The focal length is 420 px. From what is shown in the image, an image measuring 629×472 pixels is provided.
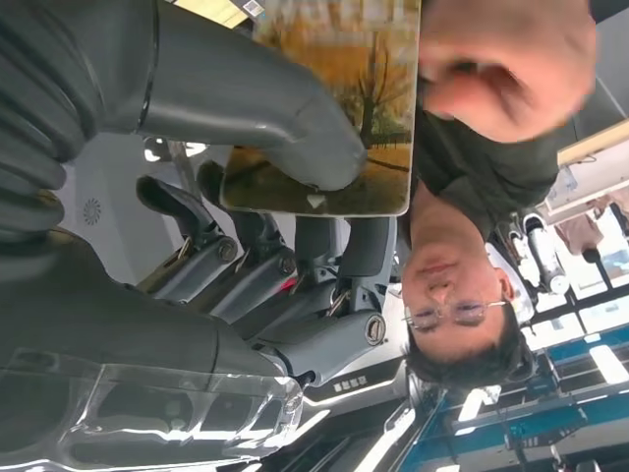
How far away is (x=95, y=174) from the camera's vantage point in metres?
1.171

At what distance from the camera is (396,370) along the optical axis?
318.7 cm

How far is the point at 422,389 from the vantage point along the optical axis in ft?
8.659

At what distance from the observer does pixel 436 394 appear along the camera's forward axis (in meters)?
2.704

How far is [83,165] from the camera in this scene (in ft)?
3.860

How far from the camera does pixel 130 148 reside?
1227mm

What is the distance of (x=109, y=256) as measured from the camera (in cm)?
110.7

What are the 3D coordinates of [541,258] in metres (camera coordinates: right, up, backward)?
(0.805, -0.078, -1.435)

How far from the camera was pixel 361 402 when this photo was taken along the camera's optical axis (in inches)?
126.83

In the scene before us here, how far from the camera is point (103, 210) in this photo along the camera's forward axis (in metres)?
1.141
